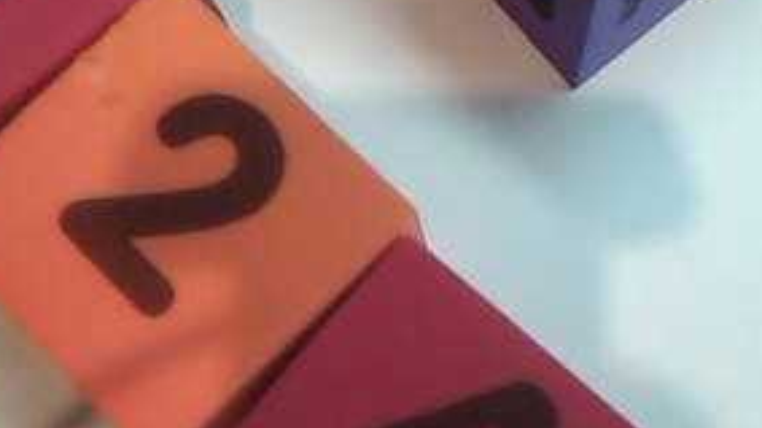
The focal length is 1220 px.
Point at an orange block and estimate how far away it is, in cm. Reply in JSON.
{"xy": [168, 214], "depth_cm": 17.0}
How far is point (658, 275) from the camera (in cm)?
21.5
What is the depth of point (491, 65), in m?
0.224
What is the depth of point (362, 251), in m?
0.168
